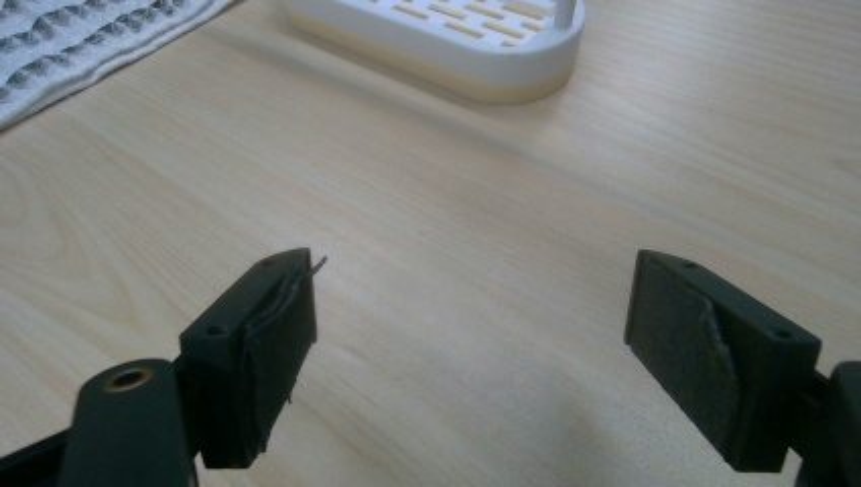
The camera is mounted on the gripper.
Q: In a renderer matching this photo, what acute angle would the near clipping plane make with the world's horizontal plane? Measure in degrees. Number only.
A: 33
